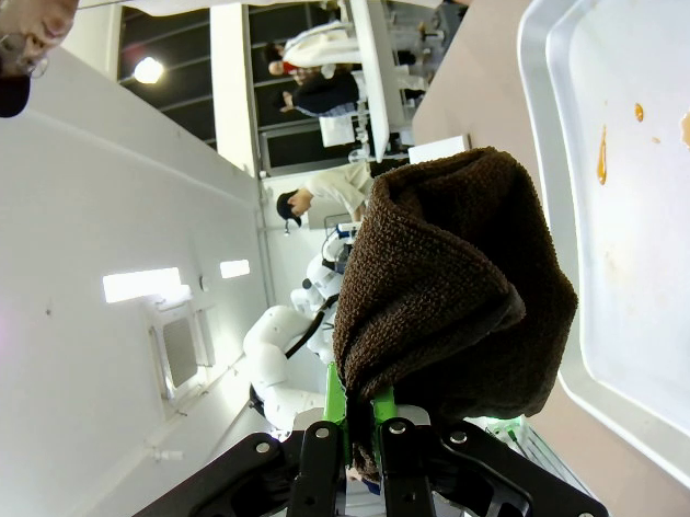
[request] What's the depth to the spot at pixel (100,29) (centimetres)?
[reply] approximately 380.1 cm
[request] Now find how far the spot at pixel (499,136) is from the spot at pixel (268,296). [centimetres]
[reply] approximately 531.1 cm
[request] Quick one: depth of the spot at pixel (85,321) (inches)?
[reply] approximately 75.7 in
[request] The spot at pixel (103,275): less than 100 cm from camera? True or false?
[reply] false
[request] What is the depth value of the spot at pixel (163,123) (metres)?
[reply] approximately 3.252 m
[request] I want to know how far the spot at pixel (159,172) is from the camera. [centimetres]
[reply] approximately 308.9 cm
